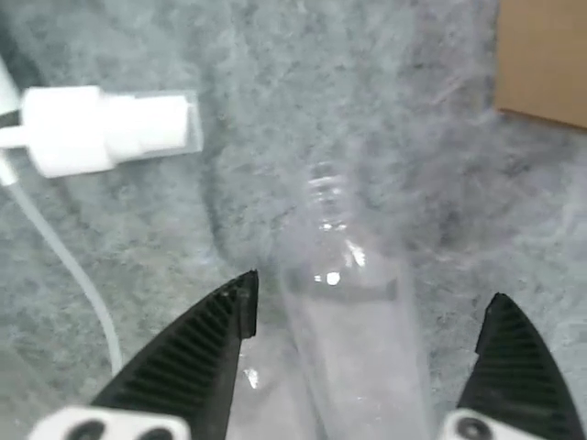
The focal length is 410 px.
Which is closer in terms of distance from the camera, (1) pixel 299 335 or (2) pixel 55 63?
(2) pixel 55 63

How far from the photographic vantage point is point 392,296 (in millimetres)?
170

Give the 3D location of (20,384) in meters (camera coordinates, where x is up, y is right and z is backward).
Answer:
(-0.063, -0.108, -0.158)

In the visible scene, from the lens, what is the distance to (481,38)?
13.8 cm

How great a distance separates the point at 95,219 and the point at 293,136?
0.240ft

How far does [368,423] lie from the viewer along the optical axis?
0.193m

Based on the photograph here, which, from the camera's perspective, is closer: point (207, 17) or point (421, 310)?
point (207, 17)

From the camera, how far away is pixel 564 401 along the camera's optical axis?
0.264 feet

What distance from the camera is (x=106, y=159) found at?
0.399 feet

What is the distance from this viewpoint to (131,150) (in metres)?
0.123

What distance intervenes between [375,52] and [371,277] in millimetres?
83

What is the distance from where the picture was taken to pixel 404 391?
0.190m

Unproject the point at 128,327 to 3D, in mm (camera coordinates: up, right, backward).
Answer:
(-40, -65, -155)

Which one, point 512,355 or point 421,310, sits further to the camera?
point 421,310

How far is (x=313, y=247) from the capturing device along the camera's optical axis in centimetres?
15.7

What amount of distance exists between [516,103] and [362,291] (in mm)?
87

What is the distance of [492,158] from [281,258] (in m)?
0.087

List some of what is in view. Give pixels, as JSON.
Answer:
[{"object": "topless clear bottle", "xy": [353, 313]}]
